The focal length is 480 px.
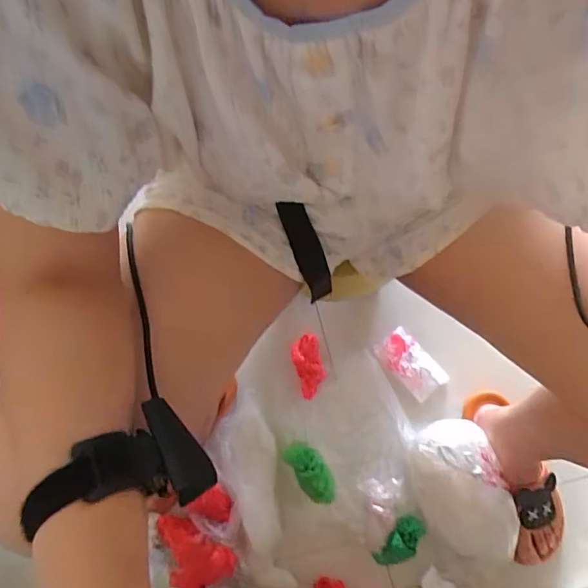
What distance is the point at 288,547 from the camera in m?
0.750

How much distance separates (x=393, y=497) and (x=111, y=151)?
67.6 cm

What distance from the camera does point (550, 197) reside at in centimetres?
27.6

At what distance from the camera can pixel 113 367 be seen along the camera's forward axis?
339mm

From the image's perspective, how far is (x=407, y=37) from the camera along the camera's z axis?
24.5cm

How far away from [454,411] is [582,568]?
32.3 cm

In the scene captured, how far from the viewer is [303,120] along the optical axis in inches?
13.01

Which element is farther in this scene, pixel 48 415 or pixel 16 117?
pixel 48 415

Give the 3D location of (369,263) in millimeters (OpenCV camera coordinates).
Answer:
(96, -39, 609)

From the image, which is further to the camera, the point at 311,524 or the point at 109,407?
the point at 311,524

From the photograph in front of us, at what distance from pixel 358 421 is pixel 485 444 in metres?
0.209

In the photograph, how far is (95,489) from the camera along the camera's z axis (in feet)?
0.888

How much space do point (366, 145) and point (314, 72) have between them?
0.289 feet

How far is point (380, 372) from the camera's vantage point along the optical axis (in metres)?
0.853

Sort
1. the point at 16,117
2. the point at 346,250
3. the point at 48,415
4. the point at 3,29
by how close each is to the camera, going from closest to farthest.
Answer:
the point at 3,29
the point at 16,117
the point at 48,415
the point at 346,250

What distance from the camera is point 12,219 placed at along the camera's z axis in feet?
1.056

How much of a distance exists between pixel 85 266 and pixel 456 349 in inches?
28.39

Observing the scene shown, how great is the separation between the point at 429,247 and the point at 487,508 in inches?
16.20

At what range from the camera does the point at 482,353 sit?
0.878m

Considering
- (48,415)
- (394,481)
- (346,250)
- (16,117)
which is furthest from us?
(394,481)

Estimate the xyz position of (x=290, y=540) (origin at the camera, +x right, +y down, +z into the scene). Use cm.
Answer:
(-0.6, 38.6, 75.4)

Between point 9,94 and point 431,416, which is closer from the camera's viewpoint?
point 9,94

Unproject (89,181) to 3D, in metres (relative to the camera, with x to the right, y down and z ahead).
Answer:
(-0.129, -0.071, 0.305)
